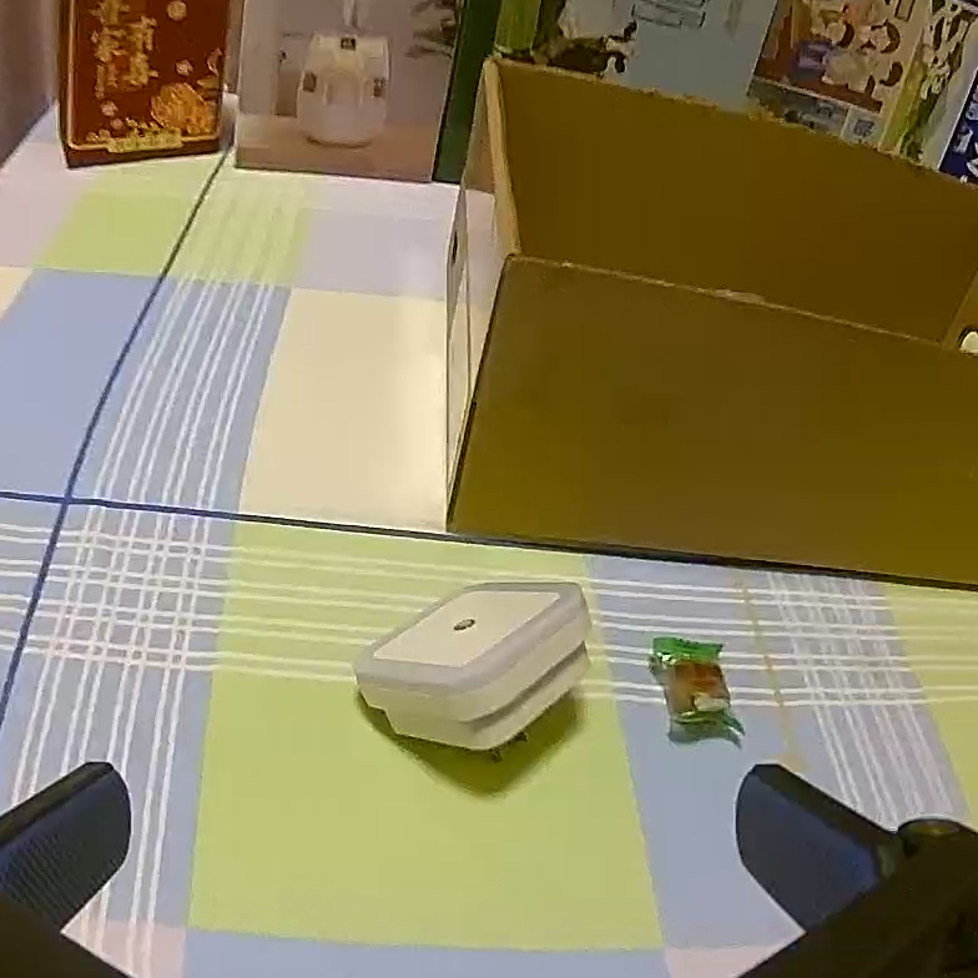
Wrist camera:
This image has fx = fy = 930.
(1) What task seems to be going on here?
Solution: The gripper seems to be getting ready to pick up a small item from the table, perhaps to put it in the open box.
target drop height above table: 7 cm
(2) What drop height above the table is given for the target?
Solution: 7 cm
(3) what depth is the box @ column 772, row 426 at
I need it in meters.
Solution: 0.339 meters
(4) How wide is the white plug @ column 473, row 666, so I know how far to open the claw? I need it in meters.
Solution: 0.076 meters
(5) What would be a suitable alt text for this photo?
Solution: A white square plug-in device and a small wrapped candy lie on a checked tablecloth in front of an open cardboard box.
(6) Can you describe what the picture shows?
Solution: Two dark gripper fingers reach over a table with a colourful checked cloth, where a white square device with prongs and a small green-wrapped sweet sit near an open brown box, with printed packages behind.
